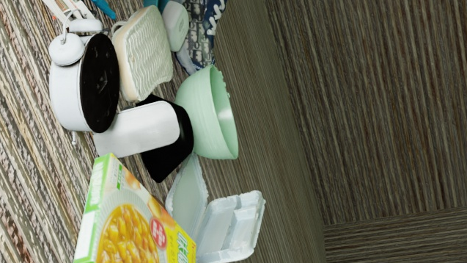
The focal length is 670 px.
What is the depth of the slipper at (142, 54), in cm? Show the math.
Edge pixels: (134, 12), (150, 94)
Physical size parallel to the image plane ≈ 10.2 cm
Apparent size = sqrt((150 - 134)^2 + (94 - 12)^2) = 84 px
Depth = focal length * physical size / apparent size = 670 * 10.2 / 84 = 81.4 cm
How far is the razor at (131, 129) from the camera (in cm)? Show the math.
Edge pixels: (93, 141), (177, 119)
Physical size parallel to the image plane ≈ 9.6 cm
Apparent size = sqrt((177 - 93)^2 + (141 - 119)^2) = 87 px
Depth = focal length * physical size / apparent size = 670 * 9.6 / 87 = 73.9 cm
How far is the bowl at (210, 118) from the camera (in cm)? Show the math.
Edge pixels: (201, 69), (233, 159)
Physical size parallel to the image plane ≈ 14.9 cm
Apparent size = sqrt((233 - 201)^2 + (159 - 69)^2) = 96 px
Depth = focal length * physical size / apparent size = 670 * 14.9 / 96 = 104.0 cm
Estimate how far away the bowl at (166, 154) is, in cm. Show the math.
Edge pixels: (154, 94), (162, 182)
Physical size parallel to the image plane ≈ 11.6 cm
Apparent size = sqrt((162 - 154)^2 + (182 - 94)^2) = 88 px
Depth = focal length * physical size / apparent size = 670 * 11.6 / 88 = 88.3 cm
